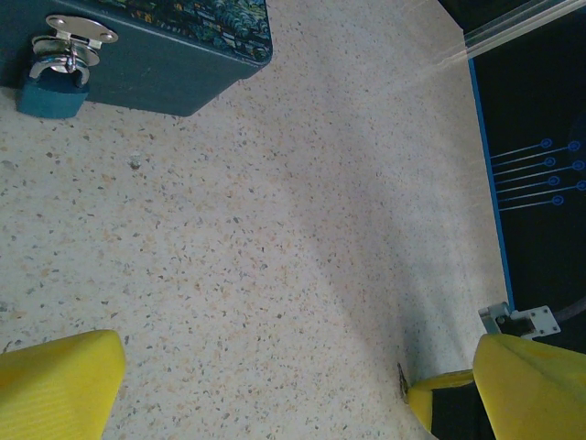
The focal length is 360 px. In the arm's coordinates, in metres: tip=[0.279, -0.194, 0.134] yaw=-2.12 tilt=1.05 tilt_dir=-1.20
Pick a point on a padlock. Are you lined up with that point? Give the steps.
Padlock: pixel (44, 90)
Where the gripper would land, going straight down: (119, 336)
Error right in the image ≈ -0.055 m
Error up in the image ≈ 0.101 m
Image right, in the arm's axes = (cos(yaw), sin(yaw)) = (cos(-2.12), sin(-2.12)) = (-0.522, -0.853)
Image up, in the arm's axes = (-sin(yaw), cos(yaw)) = (0.853, -0.522)
Move = error right * image right + error up * image up = -0.055 * (-0.522, -0.853) + 0.101 * (0.853, -0.522) = (0.115, -0.006) m
Target = tip + move = (0.279, -0.194) + (0.115, -0.006) = (0.394, -0.200) m
Distance to move = sqrt(0.115^2 + (-0.006)^2) = 0.115 m
Lined up (within 0.02 m)? 0.115 >= 0.02, so no
